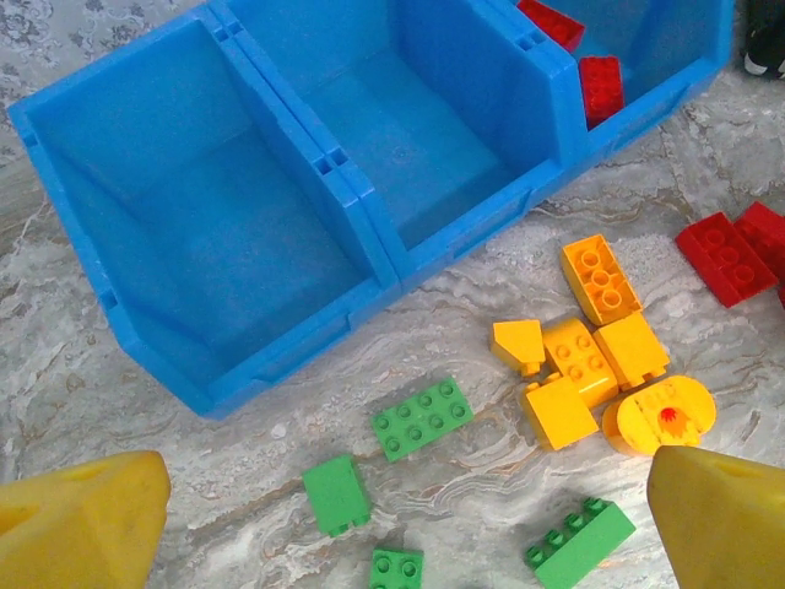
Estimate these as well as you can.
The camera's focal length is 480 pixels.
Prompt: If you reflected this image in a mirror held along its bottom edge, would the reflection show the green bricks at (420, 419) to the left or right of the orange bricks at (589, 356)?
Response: Left.

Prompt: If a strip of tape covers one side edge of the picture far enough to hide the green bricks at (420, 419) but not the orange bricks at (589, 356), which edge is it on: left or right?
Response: Left.

